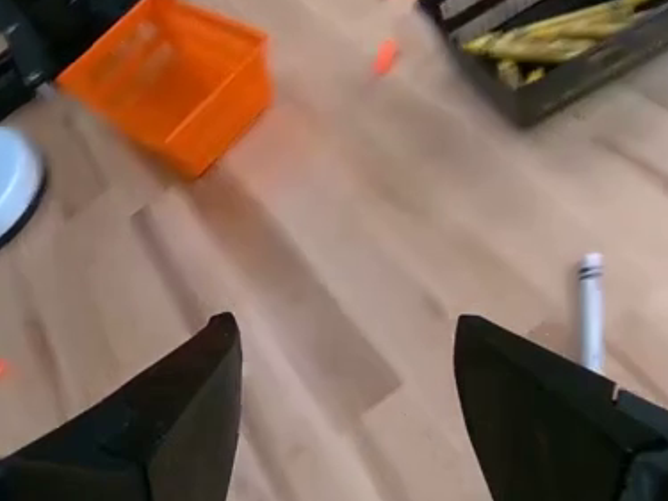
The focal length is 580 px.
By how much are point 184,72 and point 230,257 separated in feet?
0.663

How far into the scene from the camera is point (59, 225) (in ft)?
1.471

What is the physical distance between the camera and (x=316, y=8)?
1.621ft

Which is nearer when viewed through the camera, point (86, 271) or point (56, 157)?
point (86, 271)

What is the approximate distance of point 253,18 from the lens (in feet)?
1.682

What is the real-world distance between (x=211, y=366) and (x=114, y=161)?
1.422 feet

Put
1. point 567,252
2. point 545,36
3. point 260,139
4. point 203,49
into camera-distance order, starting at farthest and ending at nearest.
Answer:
point 203,49 → point 260,139 → point 545,36 → point 567,252

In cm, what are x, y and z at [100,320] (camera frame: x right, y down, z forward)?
(-16.1, 4.8, 39.0)

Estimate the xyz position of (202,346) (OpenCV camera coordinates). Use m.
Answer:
(-0.020, 0.015, 0.087)

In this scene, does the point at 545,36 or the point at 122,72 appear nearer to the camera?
the point at 545,36

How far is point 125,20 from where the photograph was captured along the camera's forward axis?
46.3cm

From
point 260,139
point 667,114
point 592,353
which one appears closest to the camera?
point 592,353

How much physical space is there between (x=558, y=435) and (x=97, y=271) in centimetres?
39.5

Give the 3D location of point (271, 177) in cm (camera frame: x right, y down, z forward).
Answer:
(-4.5, -5.3, 41.2)

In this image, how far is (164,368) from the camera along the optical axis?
7.9cm

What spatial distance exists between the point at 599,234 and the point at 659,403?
94mm

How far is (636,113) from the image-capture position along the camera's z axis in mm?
356

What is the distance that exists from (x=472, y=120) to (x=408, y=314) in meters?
0.145

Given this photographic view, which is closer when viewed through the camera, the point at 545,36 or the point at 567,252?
the point at 567,252

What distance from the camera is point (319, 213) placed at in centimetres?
38.5

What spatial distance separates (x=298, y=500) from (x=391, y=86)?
0.286 metres

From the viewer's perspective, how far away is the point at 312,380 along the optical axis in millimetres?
328

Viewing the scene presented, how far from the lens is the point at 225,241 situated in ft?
1.292
